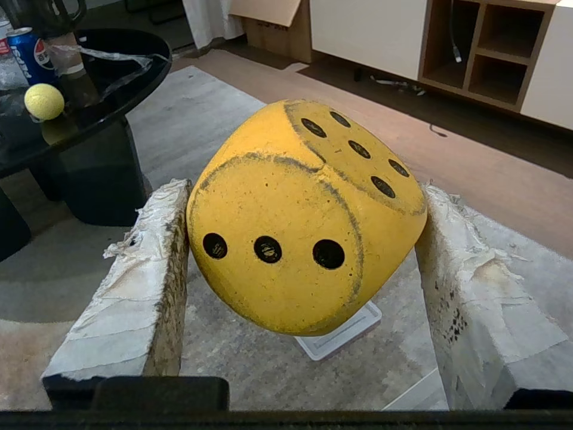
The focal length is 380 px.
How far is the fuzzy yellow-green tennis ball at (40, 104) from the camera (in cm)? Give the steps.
Physical span: about 6.3 cm
Edges: (31, 114), (56, 89)
Span in the image = sqrt((56 - 31)^2 + (114 - 89)^2) = 35 px
Distance from the camera = focal length * physical span / span in the image = 380 * 6.3 / 35 = 68.4 cm
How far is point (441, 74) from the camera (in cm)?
133.1
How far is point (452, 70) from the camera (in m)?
1.330
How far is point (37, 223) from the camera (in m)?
1.187
